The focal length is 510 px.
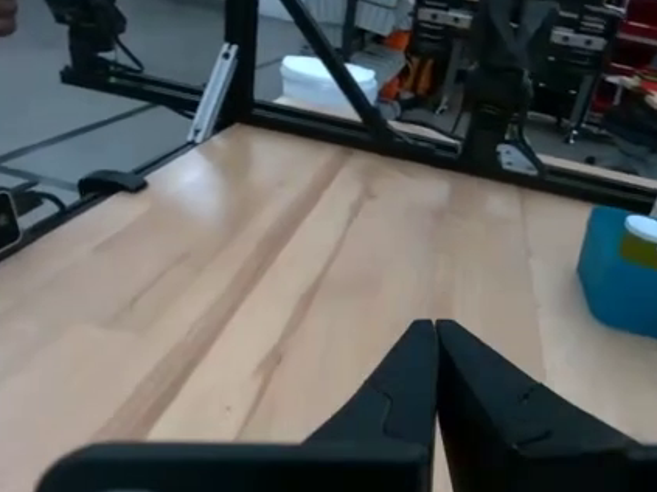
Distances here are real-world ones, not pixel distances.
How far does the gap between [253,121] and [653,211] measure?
0.564m

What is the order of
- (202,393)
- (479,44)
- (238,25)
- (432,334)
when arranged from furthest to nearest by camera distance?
(238,25), (479,44), (202,393), (432,334)

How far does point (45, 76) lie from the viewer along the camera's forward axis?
371.1 centimetres

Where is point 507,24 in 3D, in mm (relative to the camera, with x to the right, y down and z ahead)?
(153, -190, 415)

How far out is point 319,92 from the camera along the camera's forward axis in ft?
6.901

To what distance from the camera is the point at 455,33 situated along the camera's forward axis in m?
0.466

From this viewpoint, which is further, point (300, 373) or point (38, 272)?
point (38, 272)

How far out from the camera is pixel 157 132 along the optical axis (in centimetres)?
303.4

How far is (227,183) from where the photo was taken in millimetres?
577

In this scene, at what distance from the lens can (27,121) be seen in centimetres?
294.0

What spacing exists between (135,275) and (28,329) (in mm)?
84

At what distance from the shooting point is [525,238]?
548mm

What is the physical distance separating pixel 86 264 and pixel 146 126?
2909 millimetres

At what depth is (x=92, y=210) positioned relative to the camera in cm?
48.8

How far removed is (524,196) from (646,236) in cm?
24.0

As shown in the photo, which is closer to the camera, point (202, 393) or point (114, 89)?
point (202, 393)

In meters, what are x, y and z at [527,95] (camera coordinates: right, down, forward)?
(0.262, -0.198, 0.638)

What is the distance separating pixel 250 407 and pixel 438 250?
26.6 cm

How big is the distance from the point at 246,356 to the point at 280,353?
0.075 feet

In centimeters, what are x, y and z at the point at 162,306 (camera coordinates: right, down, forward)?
(-11.9, 4.4, 37.8)

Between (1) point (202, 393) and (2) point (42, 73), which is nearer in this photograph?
(1) point (202, 393)

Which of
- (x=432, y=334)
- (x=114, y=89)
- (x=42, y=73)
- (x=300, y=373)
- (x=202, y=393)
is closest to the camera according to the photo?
(x=432, y=334)

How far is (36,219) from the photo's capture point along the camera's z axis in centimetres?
44.0
